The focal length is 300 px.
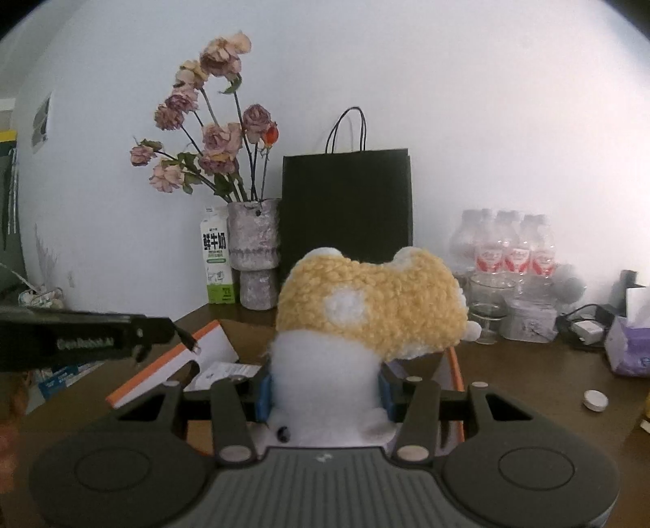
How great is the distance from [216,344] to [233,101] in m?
0.619

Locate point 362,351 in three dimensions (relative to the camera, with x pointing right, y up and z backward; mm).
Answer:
(14, -23, -116)

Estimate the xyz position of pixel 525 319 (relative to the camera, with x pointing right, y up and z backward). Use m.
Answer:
(0.360, -0.048, -0.456)

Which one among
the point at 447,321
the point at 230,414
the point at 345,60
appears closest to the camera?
the point at 230,414

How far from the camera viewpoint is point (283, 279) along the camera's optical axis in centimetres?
62.5

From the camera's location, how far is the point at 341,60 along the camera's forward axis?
0.532 meters

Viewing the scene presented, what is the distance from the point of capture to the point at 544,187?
48.1 cm

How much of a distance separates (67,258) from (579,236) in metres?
2.026

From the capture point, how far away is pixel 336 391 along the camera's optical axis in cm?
10.5

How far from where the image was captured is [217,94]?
25.44 inches

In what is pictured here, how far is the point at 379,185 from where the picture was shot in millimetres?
499

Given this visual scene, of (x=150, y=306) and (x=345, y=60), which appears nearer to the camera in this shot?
(x=345, y=60)

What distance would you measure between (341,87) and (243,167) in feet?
0.936

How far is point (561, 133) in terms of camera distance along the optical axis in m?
0.425

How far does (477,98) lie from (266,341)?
0.621m

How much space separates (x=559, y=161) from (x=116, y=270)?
4.760 ft

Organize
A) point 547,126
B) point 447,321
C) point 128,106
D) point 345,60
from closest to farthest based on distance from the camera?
point 447,321 < point 547,126 < point 345,60 < point 128,106

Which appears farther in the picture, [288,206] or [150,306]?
[150,306]

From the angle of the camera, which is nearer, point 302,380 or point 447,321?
point 302,380

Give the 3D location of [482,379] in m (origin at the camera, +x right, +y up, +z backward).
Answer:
(0.225, -0.125, -0.381)

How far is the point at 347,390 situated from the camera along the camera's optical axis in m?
0.105

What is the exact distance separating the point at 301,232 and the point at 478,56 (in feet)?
1.833

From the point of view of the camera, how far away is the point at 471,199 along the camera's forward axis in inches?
21.65
